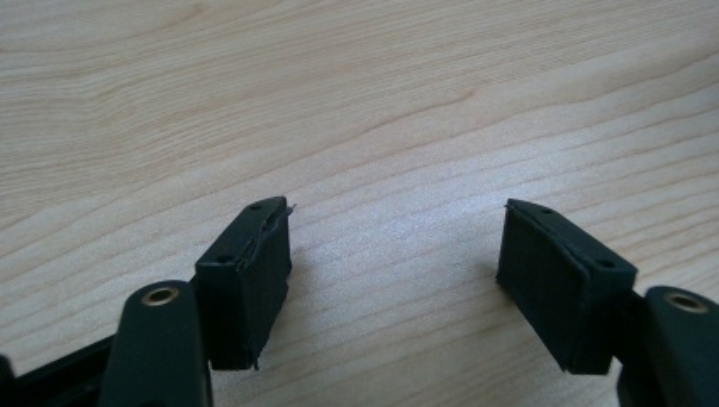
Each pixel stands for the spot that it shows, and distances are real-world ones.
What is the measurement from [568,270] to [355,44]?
0.127 meters

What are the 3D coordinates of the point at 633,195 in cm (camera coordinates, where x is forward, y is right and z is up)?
(12.0, 9.1, 0.2)

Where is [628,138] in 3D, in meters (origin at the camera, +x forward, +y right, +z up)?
(0.132, 0.098, 0.023)

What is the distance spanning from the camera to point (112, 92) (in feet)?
0.470

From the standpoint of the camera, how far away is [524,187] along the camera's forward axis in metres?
0.121

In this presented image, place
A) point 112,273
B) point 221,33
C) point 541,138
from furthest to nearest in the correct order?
point 221,33
point 541,138
point 112,273

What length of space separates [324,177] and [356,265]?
0.108ft

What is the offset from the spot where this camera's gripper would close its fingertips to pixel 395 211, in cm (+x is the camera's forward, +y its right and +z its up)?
(0.5, 0.1, 0.4)

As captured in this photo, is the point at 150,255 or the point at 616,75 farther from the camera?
the point at 616,75

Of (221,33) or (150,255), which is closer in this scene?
(150,255)

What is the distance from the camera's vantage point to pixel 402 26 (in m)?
0.164

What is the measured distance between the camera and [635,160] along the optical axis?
0.127 m

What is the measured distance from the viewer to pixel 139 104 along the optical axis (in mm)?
140

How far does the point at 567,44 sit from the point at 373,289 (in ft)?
0.451

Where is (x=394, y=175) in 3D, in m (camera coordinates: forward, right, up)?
(0.124, 0.012, 0.009)

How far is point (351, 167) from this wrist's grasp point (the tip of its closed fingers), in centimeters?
2.6

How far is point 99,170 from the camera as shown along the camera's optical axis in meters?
0.125

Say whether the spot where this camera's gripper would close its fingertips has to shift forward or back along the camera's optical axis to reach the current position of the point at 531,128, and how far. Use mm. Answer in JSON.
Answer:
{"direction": "forward", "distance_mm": 22}

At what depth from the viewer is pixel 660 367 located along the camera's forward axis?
0.051 meters

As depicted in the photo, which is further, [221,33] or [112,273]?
[221,33]

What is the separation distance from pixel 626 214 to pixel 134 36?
20.5cm

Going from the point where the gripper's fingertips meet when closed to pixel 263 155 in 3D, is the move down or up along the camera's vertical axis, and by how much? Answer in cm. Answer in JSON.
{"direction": "up", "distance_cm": 2.3}

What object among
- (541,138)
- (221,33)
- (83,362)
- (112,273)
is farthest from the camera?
(221,33)

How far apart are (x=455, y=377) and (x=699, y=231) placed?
0.299ft

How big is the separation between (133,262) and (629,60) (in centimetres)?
20.2

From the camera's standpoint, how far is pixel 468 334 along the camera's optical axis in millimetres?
98

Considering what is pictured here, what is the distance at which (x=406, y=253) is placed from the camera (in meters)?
0.110
